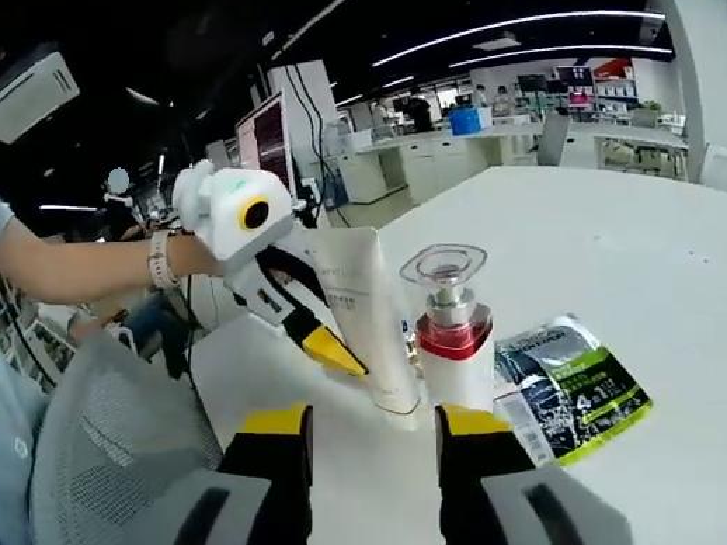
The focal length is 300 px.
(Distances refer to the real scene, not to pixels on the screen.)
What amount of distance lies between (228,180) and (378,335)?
151 millimetres

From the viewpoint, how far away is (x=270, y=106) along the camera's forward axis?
53.2 centimetres

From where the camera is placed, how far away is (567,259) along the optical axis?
1.224 feet

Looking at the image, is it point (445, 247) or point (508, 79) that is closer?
point (445, 247)

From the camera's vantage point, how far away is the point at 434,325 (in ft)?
0.494

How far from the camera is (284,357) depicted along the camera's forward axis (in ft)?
1.237

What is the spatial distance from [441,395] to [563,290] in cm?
26.8

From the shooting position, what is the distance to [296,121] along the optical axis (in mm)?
3947

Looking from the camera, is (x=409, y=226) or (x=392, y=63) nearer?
(x=409, y=226)

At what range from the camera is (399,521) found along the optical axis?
0.158 metres

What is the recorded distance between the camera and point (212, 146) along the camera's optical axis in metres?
4.380

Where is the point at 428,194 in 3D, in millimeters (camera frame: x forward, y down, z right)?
(3057, -843, 698)

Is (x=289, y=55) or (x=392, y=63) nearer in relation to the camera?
(x=289, y=55)

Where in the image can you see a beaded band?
(157, 259)

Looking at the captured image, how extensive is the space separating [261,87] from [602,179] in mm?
981

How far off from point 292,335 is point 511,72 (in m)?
6.226

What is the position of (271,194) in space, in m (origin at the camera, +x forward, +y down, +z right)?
(0.204, -0.057, -0.068)

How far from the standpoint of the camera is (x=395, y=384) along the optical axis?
0.649 feet
